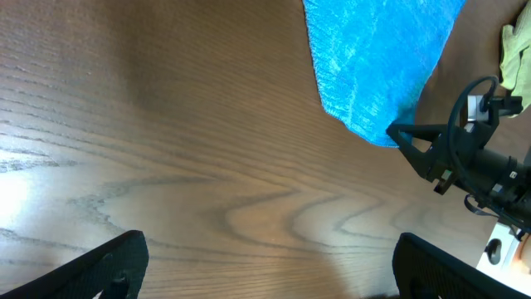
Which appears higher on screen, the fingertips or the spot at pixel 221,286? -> the fingertips
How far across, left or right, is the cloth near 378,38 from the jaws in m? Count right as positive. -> 0.135
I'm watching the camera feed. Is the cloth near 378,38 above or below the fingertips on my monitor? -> above
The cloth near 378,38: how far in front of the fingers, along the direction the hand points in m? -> 0.283
